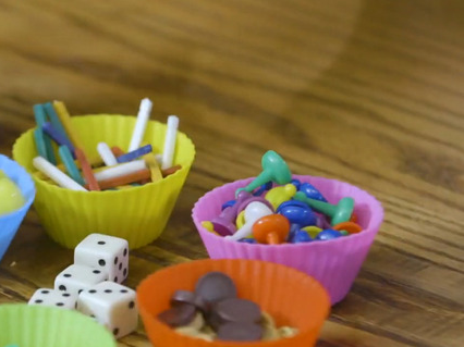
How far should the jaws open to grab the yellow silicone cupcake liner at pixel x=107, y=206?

2.4 inches

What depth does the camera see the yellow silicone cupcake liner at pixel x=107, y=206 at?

26.7 inches

